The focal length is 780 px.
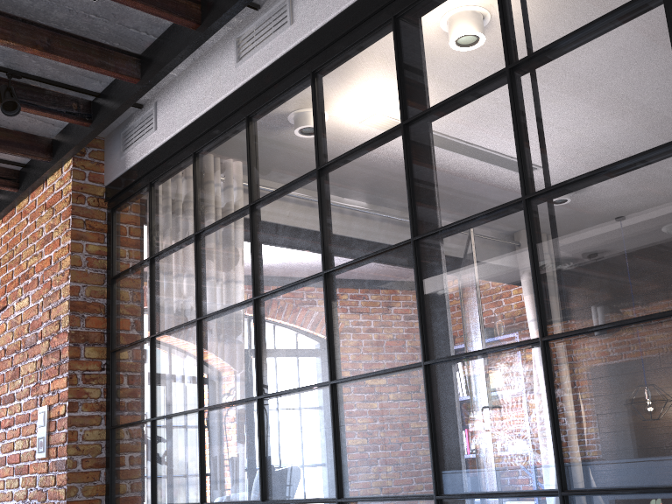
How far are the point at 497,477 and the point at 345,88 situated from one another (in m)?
1.41

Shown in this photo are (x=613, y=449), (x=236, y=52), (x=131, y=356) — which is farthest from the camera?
(x=131, y=356)

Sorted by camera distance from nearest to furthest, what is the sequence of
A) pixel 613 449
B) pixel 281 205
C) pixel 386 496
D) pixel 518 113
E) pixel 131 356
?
pixel 613 449 → pixel 518 113 → pixel 386 496 → pixel 281 205 → pixel 131 356

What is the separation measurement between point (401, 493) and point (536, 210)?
91 cm

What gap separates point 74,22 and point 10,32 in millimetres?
242

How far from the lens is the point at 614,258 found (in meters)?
1.81

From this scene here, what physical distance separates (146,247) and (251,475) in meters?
1.38

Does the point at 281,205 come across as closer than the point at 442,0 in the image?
No

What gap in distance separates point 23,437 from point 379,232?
2.70 metres

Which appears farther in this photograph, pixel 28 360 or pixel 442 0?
pixel 28 360

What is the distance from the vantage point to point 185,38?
10.3 ft

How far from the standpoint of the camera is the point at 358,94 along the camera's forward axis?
104 inches

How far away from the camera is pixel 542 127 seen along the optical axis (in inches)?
79.6

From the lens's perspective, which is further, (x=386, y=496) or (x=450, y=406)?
(x=386, y=496)

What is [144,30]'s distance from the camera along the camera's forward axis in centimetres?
328

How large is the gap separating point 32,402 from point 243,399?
5.65ft

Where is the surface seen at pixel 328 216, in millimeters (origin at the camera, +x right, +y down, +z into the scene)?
(-26, -121, 2685)

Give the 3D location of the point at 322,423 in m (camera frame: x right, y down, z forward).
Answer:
(-0.04, 0.57, 2.56)

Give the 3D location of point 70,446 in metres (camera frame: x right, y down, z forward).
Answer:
(-1.26, 0.93, 3.70)

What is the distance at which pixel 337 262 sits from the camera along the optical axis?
2.61 metres

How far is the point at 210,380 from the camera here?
3149 mm

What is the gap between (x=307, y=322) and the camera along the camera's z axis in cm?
270

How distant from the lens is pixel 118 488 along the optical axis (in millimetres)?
3673
